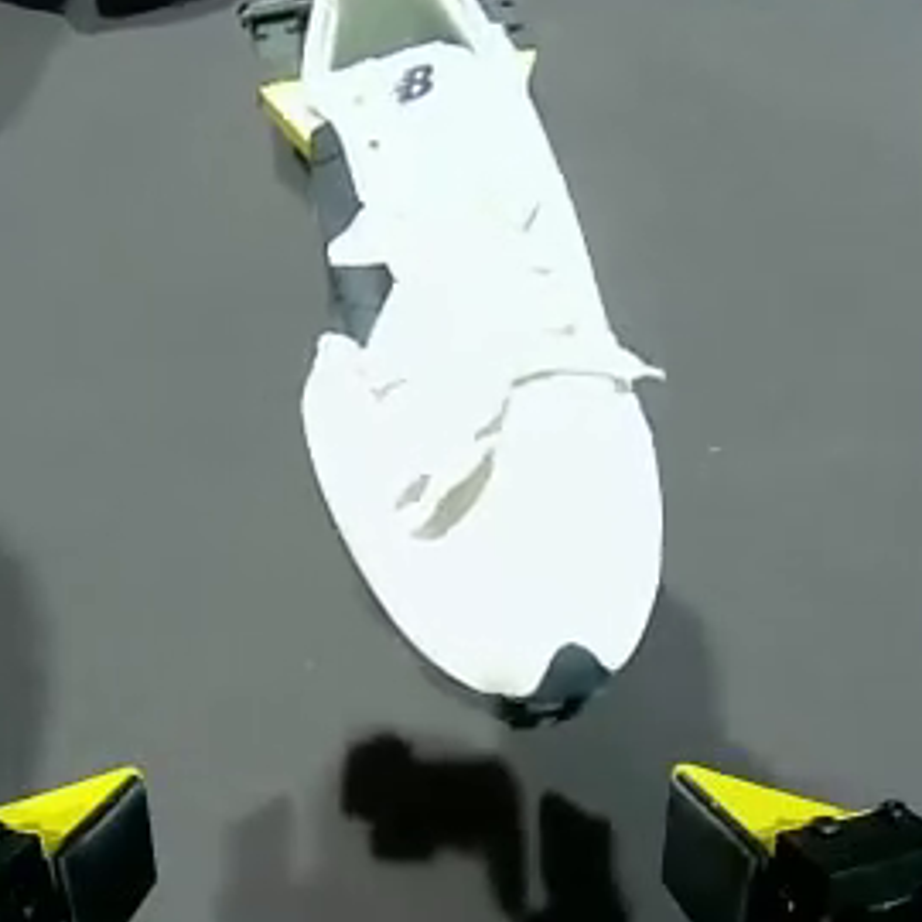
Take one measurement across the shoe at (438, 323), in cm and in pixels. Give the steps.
Actual span ~ 9.4 cm
Endpoints: (310, 380), (588, 258)
Span in the image = sqrt((588 - 310)**2 + (380 - 258)**2) = 304 px
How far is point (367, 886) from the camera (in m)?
0.223
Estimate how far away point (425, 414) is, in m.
0.200
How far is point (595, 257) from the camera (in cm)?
28.7
